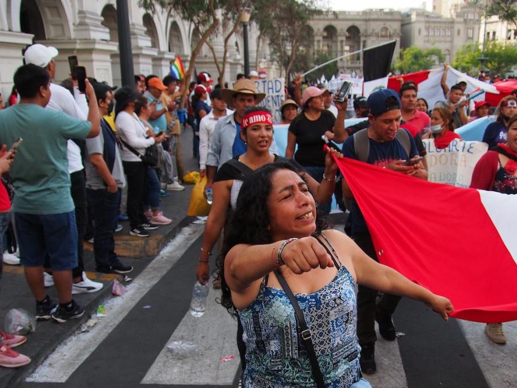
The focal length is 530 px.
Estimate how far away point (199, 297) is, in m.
5.28
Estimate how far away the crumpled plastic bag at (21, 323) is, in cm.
452.7
